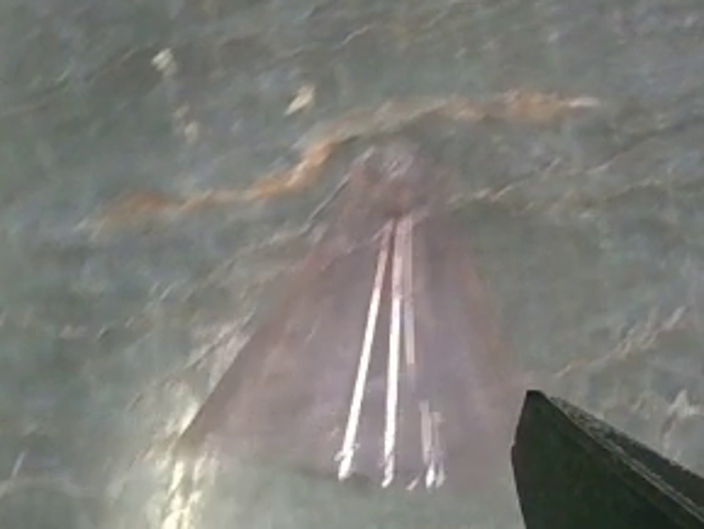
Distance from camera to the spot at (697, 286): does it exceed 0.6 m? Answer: no
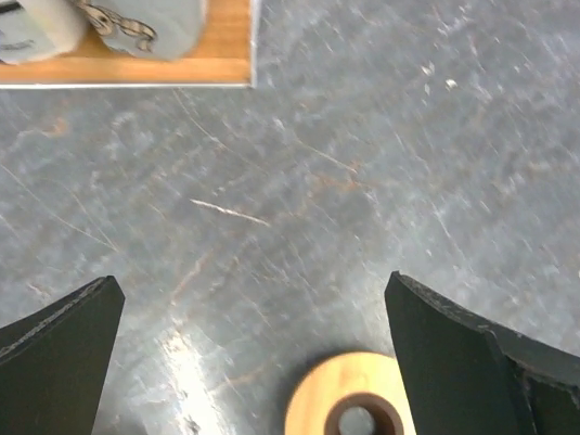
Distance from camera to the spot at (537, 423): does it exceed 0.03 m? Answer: yes
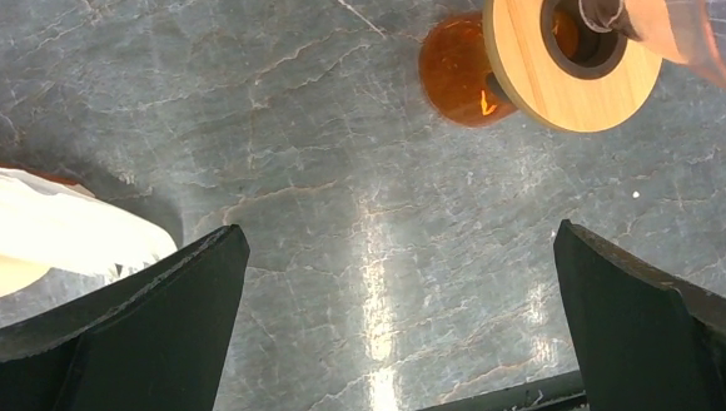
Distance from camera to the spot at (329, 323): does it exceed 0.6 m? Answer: no
